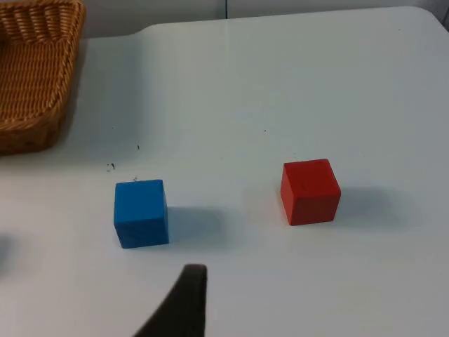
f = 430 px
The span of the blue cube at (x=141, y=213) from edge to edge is 0.052m.
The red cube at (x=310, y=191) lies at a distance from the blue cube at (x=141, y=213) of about 0.171m.
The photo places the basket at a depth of 0.656m.
